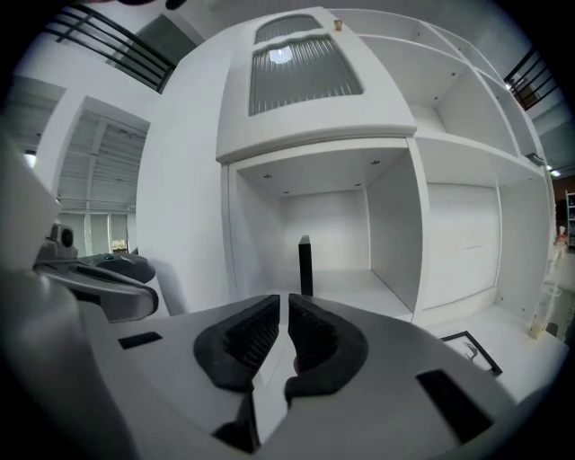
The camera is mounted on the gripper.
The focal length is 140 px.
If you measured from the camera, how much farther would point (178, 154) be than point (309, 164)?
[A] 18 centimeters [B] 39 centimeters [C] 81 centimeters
B
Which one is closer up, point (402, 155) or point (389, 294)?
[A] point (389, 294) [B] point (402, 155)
B
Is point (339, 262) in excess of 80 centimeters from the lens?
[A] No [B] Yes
A
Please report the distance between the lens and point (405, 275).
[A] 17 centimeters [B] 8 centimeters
A
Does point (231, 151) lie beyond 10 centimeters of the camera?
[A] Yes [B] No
A
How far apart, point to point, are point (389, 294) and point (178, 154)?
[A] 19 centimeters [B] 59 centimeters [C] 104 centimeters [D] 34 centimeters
C
